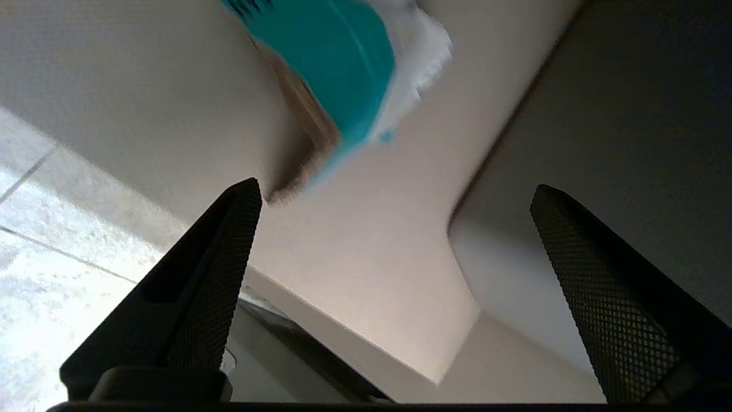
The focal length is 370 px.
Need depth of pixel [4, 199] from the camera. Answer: 46.7 cm
